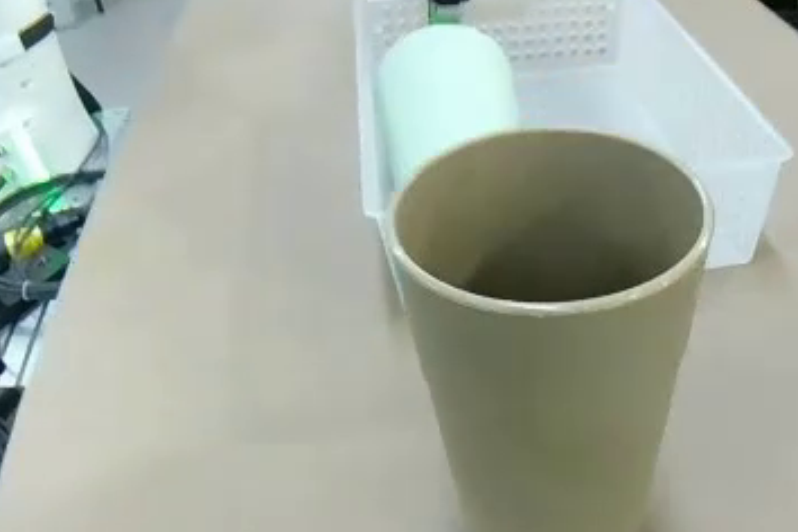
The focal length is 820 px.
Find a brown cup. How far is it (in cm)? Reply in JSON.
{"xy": [544, 368], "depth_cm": 19.7}
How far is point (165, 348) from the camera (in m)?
0.42
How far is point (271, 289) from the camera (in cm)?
44.8
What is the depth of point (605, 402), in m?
0.21
